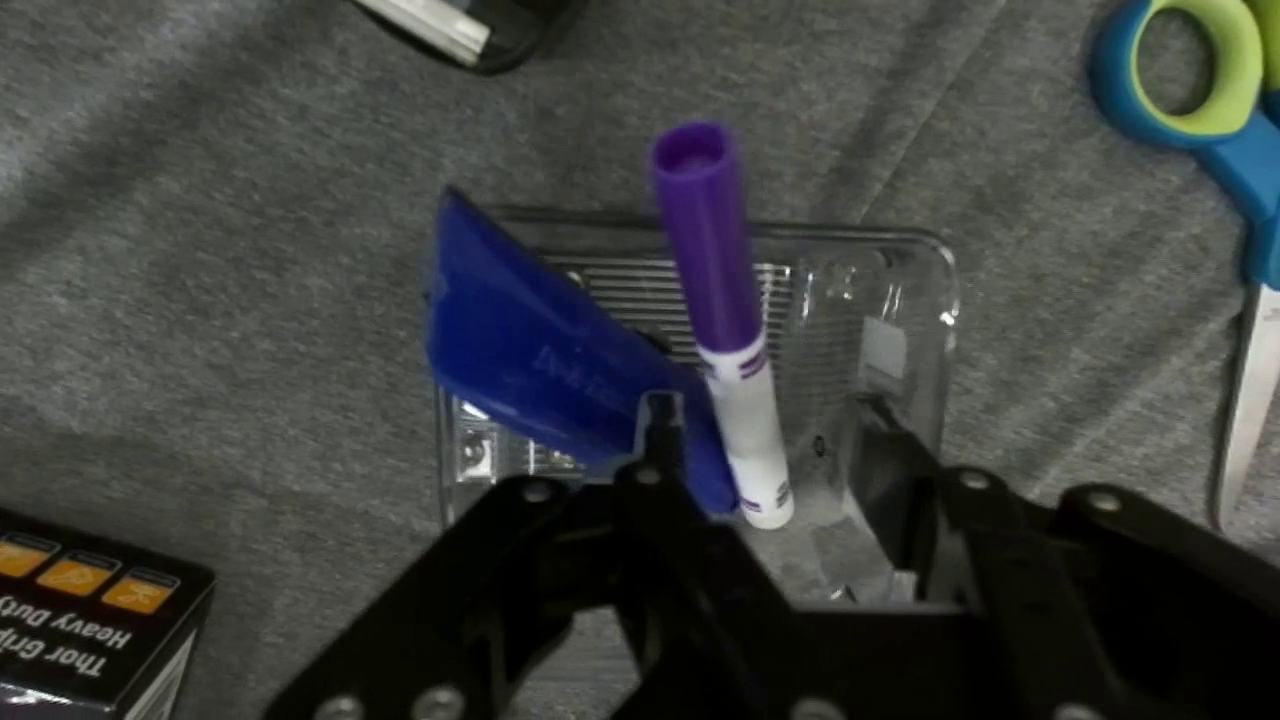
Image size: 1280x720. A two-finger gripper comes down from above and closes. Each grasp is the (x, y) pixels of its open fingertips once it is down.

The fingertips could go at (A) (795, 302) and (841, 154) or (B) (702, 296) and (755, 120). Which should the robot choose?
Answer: A

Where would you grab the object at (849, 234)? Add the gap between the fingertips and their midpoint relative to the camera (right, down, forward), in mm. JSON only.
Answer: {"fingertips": [[859, 289], [870, 179]], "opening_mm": 32, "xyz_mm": [66, -38, 216]}

